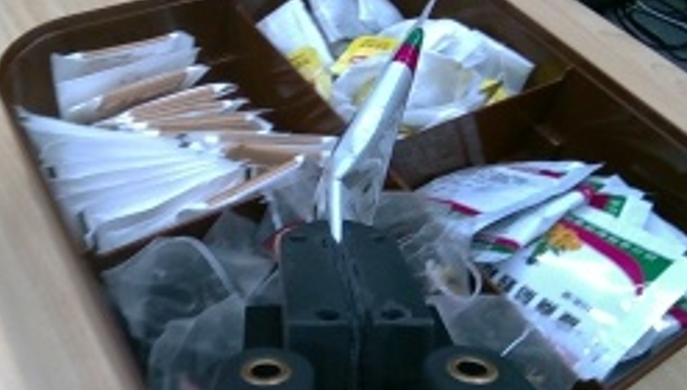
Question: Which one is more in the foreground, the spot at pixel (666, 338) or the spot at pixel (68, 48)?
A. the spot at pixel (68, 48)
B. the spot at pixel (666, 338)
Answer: B. the spot at pixel (666, 338)

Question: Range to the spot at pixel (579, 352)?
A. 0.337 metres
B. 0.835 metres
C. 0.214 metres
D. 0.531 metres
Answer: C. 0.214 metres

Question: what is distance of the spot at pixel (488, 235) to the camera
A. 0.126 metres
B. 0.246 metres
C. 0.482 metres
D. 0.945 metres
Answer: B. 0.246 metres

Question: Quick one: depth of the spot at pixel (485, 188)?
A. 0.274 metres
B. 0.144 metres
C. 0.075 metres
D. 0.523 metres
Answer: A. 0.274 metres

